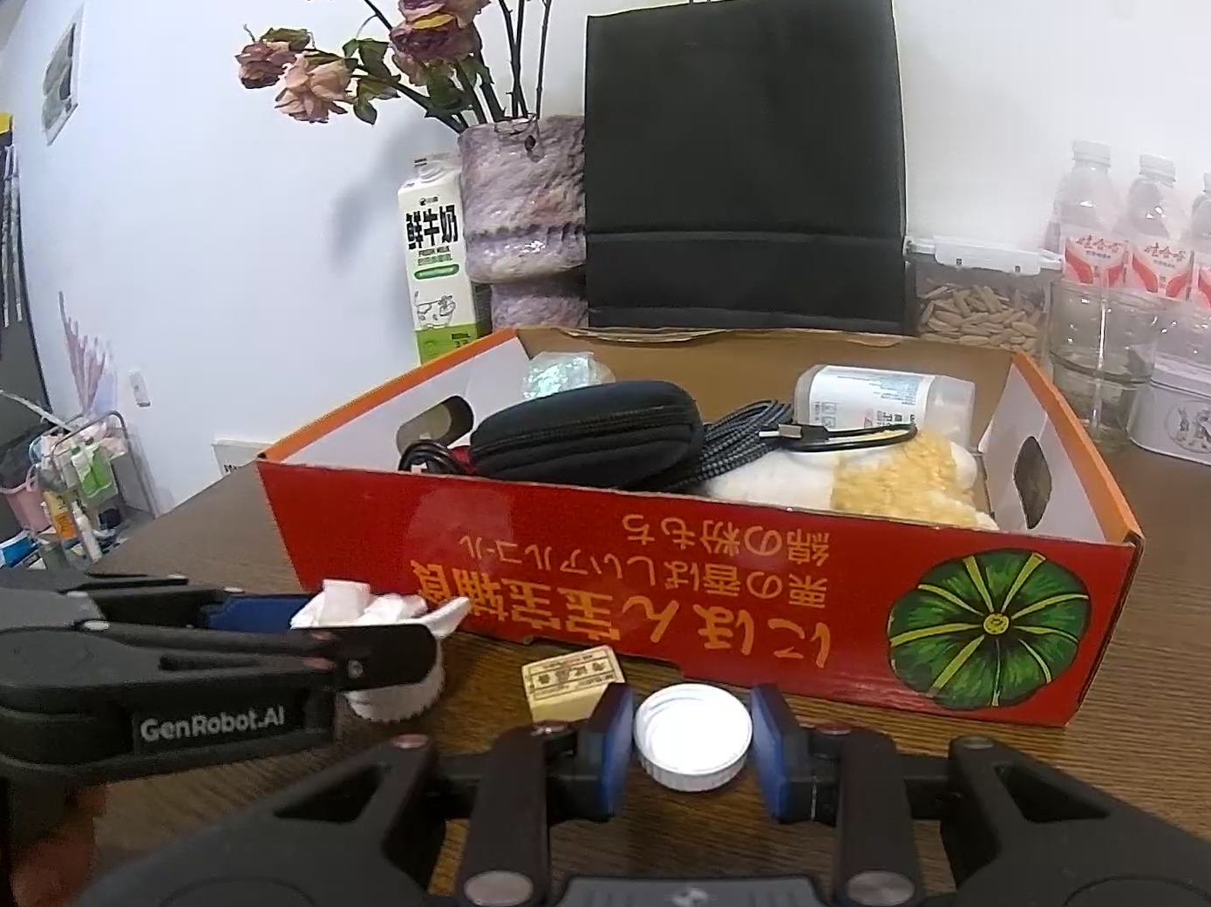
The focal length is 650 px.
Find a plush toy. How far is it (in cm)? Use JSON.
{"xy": [921, 480], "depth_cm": 22.1}
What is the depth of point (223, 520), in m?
0.357
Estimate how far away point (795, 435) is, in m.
0.253
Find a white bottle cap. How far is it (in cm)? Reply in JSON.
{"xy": [693, 732], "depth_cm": 12.7}
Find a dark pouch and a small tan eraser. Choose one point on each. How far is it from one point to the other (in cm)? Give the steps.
Dark pouch: pixel (621, 433), depth ≈ 18.6 cm
Small tan eraser: pixel (562, 688), depth ≈ 20.0 cm
Offset across the image ≈ 8.1 cm
Depth offset = 20.0 - 18.6 = 1.4 cm
Total distance = sqrt(offset across the image^2 + depth offset^2) = sqrt(8.1^2 + 1.4^2) = 8.2 cm
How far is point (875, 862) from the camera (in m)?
0.061
